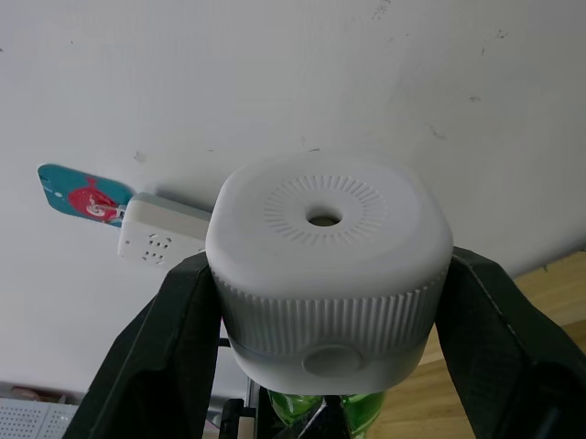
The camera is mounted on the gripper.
Looking at the spot at 15,177 and the spot at 451,312, what sits nearer the lens is the spot at 451,312.
The spot at 391,60 is at a depth of 0.197 meters.
The distance from the spot at 572,259 to the spot at 575,86 is 0.159 meters.
The spot at 472,75 appears at a camera distance of 0.197 meters.
The distance of the spot at 391,60 from the spot at 135,240 is about 0.255 meters.
In the depth comparison of the spot at 135,240 and the spot at 575,86, the closer one is the spot at 575,86.
The spot at 572,259 sits 0.288 meters from the camera.
